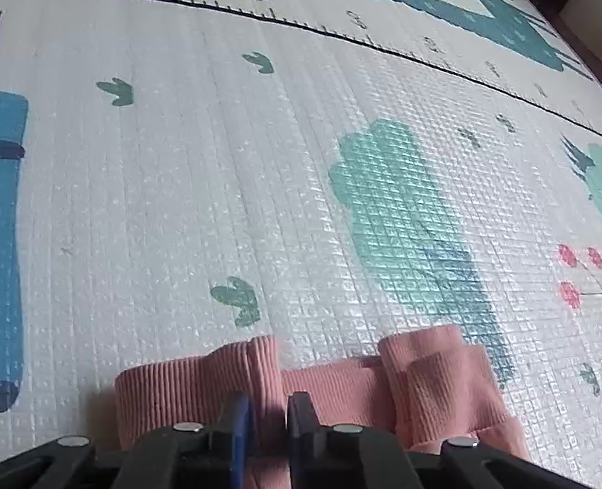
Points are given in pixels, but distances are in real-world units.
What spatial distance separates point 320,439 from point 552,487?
0.049 m

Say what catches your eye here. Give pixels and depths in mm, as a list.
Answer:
- play mat (194,146): 269 mm

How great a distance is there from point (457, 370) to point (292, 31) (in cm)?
29.2

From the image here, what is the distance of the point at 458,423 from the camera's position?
8.02 inches

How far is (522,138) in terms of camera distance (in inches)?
18.76

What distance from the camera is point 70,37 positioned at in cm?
28.1

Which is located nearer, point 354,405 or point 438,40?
point 354,405

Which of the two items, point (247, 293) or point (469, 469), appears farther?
point (247, 293)

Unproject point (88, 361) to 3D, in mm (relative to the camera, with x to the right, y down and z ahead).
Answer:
(-78, 43, 179)

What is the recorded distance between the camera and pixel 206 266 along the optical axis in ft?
0.749

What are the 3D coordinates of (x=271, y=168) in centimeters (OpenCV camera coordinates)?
(-1.5, -4.1, 28.4)

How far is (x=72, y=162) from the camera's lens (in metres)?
0.229

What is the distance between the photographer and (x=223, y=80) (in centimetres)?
31.4

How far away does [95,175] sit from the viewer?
0.753ft

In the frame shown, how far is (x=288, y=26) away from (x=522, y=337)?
0.287 metres

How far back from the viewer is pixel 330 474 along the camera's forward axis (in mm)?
95

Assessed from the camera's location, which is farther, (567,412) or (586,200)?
(586,200)

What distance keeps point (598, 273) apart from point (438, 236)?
7.65 inches
